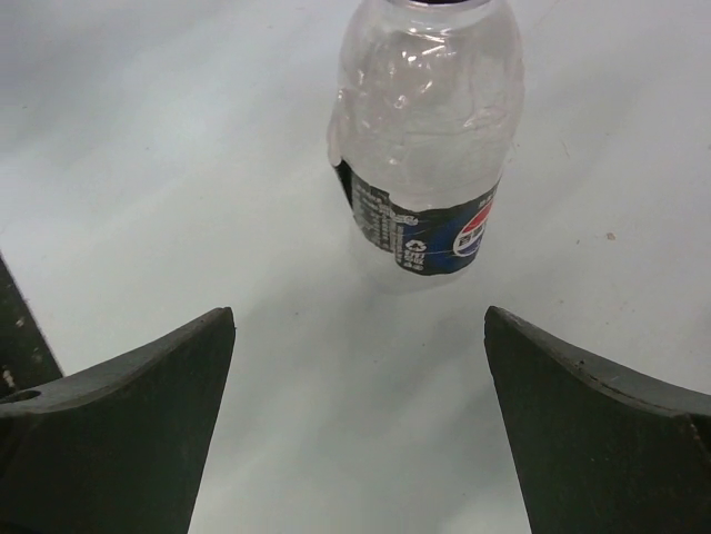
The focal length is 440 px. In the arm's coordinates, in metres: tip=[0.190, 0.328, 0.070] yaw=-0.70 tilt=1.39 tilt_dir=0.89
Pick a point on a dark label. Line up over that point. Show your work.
Dark label: at (430, 241)
Where the gripper would land: (368, 364)
Gap right in the picture ≈ 0.026 m
Gap up in the picture ≈ 0.023 m
Picture right, in the arm's axes = (cos(yaw), sin(yaw)) = (cos(-0.70), sin(-0.70)) = (0.765, -0.644)
Picture up, in the arm's axes = (-sin(yaw), cos(yaw)) = (0.644, 0.765)
Move = gap right × picture right + gap up × picture up = 0.026 × (0.765, -0.644) + 0.023 × (0.644, 0.765) = (0.035, 0.001) m
Goal = tip + move = (0.190, 0.328) + (0.035, 0.001) = (0.225, 0.329) m
Distance to move = √(0.035² + 0.001²) = 0.035 m
Lined up to begin with (within 0.02 m)? 0.035 ≥ 0.02, so no
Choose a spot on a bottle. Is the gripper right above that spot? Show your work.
Bottle: at (428, 106)
Where the gripper would land: (368, 364)
Gap right in the picture ≈ 0.024 m
Gap up in the picture ≈ 0.034 m
Picture right, in the arm's axes = (cos(yaw), sin(yaw)) = (cos(-0.70), sin(-0.70)) = (0.765, -0.644)
Picture up, in the arm's axes = (-sin(yaw), cos(yaw)) = (0.644, 0.765)
Move = gap right × picture right + gap up × picture up = 0.024 × (0.765, -0.644) + 0.034 × (0.644, 0.765) = (0.040, 0.011) m
Goal = tip + move = (0.190, 0.328) + (0.040, 0.011) = (0.230, 0.339) m
Distance to move = √(0.040² + 0.011²) = 0.041 m
Lined up (within 0.02 m)? 0.041 ≥ 0.02, so no
